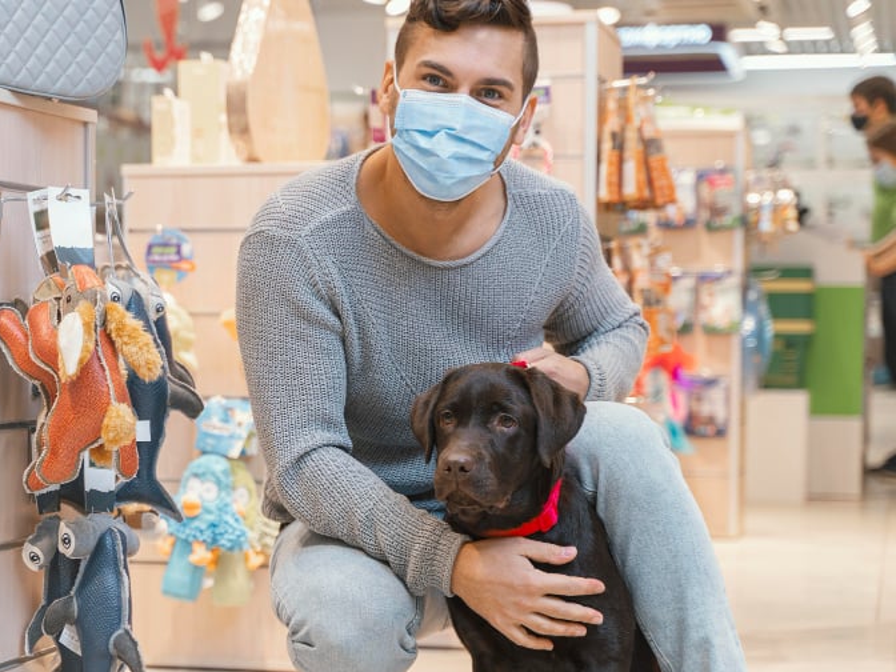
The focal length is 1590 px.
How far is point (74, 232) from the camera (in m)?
2.529
